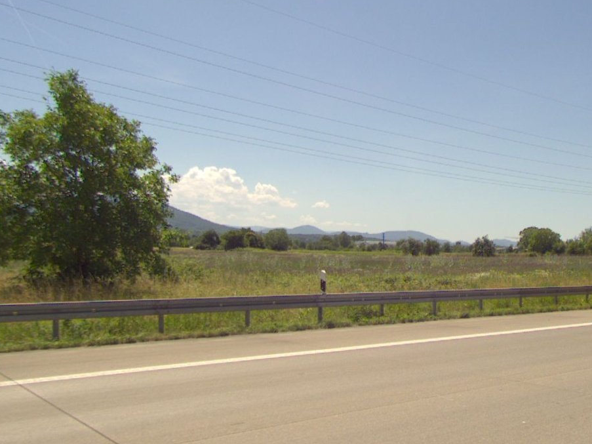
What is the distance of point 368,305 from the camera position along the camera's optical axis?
16.6m

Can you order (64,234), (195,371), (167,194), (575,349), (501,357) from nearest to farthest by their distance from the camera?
(195,371) → (501,357) → (575,349) → (64,234) → (167,194)

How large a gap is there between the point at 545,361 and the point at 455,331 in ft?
14.2

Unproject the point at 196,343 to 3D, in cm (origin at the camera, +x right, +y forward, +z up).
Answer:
(-177, 1190, -212)

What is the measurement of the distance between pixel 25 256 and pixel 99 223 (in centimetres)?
377

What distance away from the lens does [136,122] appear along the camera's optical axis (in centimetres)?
2672

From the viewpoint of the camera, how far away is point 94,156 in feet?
81.0

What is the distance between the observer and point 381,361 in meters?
9.45

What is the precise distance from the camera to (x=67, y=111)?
2411 centimetres

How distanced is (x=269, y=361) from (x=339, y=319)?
8006 mm

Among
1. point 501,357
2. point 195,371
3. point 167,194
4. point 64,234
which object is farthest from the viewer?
point 167,194

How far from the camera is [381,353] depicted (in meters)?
10.4

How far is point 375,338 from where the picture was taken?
1262 centimetres

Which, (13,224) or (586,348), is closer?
(586,348)

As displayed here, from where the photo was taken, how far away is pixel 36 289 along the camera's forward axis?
2377 centimetres

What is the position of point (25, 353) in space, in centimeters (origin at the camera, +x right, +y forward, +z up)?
(-430, 1086, -205)

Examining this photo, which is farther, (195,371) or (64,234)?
(64,234)

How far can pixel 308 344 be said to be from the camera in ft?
38.3

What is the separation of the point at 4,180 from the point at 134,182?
6191mm

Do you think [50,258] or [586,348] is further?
[50,258]

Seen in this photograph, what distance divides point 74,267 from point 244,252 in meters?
54.3

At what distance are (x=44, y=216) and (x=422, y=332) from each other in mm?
16848

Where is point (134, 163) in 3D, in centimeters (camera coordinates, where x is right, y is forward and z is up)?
(-575, 2445, 199)
